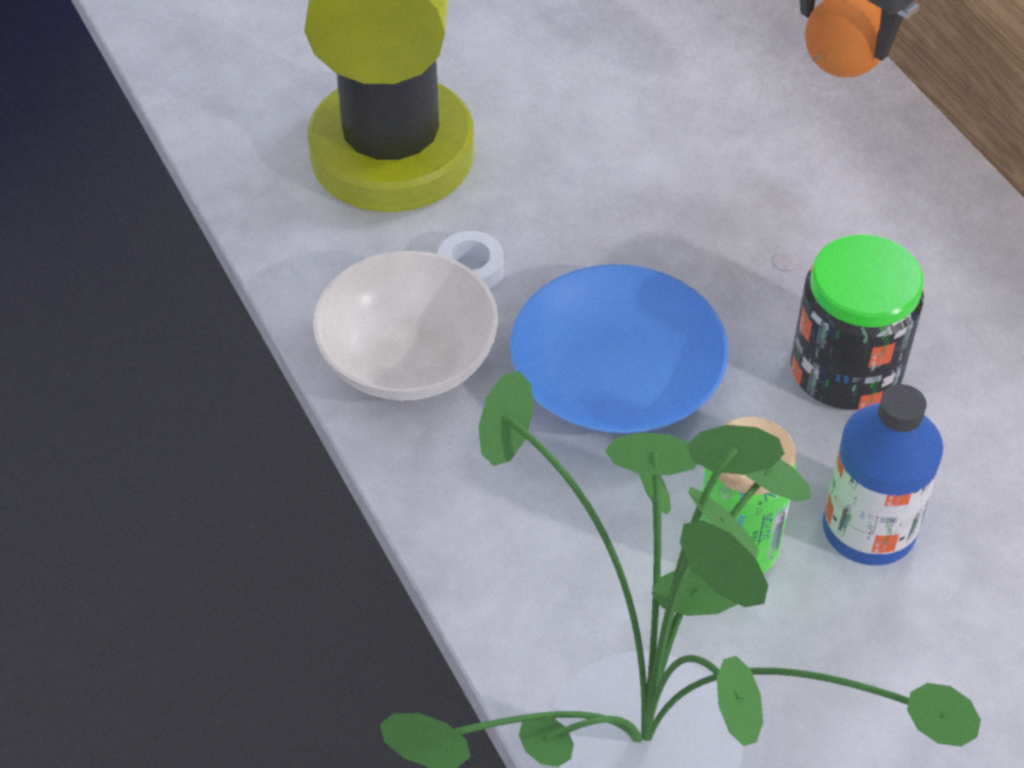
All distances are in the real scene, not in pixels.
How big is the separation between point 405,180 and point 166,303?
939mm

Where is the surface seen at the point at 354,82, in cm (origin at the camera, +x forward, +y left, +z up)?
(144.3, 12.4, 23.8)

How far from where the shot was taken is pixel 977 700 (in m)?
1.231

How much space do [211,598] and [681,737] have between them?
1076 millimetres

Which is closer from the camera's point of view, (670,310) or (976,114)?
(670,310)

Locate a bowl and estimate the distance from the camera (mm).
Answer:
[619,348], 1416 mm

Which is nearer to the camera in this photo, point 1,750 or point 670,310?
point 670,310

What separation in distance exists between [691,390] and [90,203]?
1314mm

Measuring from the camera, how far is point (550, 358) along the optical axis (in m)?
1.407

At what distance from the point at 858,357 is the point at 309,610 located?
0.924 meters

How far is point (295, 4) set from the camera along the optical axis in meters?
1.674

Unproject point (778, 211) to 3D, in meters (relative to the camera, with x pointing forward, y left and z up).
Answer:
(1.513, -0.221, 0.143)

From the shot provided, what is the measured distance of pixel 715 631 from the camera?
1265 mm

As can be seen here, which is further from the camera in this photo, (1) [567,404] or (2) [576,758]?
(1) [567,404]

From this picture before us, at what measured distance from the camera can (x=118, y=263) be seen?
239.5 cm

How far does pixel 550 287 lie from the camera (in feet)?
4.667

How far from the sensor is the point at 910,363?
141.2cm

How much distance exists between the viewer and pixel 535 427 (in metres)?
1.374
